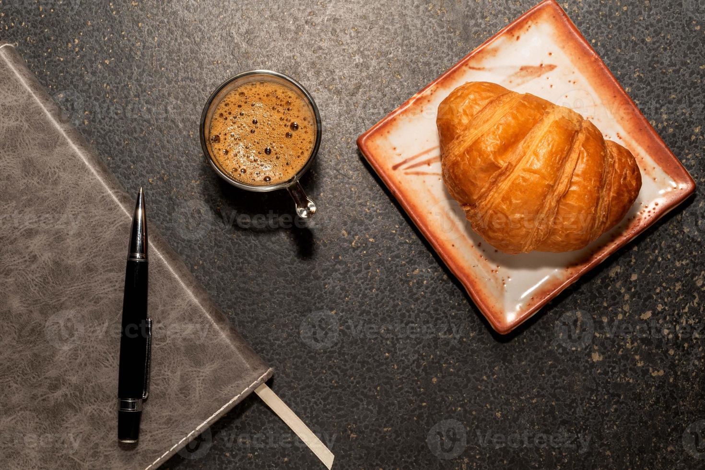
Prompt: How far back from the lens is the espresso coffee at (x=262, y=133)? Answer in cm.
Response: 40.5 cm

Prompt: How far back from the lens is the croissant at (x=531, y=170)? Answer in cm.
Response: 36.4 cm

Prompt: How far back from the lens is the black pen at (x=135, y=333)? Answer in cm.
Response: 40.8 cm

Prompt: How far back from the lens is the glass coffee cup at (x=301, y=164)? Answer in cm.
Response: 40.6 cm

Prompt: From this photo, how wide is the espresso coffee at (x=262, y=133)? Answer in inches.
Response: 2.3 in

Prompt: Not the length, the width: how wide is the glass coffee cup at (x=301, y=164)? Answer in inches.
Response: 2.6 in

